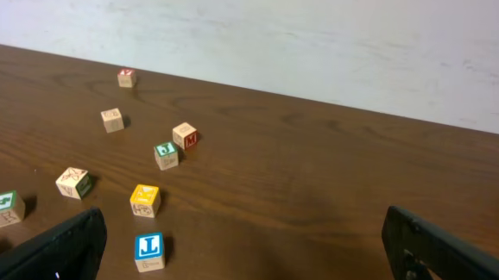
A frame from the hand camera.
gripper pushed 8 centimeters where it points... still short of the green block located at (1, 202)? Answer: yes
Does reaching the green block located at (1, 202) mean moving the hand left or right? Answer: Going by the photo, left.
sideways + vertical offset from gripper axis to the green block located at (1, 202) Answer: The gripper should go 29.9 centimeters left and 15.6 centimeters down.
